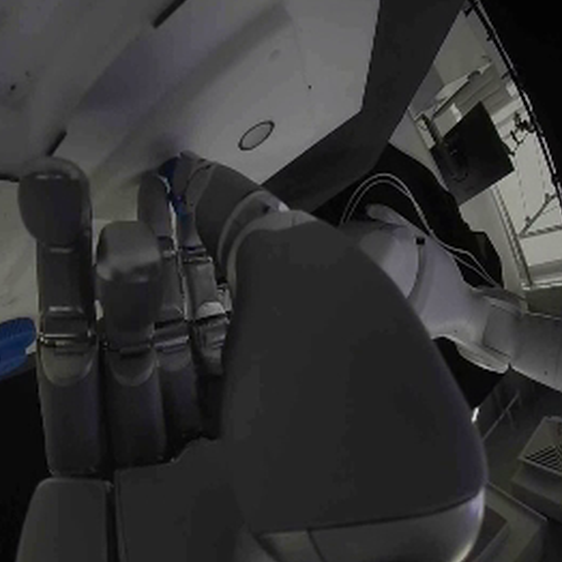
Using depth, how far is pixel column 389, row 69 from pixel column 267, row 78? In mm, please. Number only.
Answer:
121
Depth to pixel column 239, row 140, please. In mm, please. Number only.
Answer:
147
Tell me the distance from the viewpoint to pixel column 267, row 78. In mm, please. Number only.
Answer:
108
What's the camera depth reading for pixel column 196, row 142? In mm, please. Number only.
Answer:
125
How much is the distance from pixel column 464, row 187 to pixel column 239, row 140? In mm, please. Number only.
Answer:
1829
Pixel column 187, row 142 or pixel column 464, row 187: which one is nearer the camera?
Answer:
pixel column 187, row 142
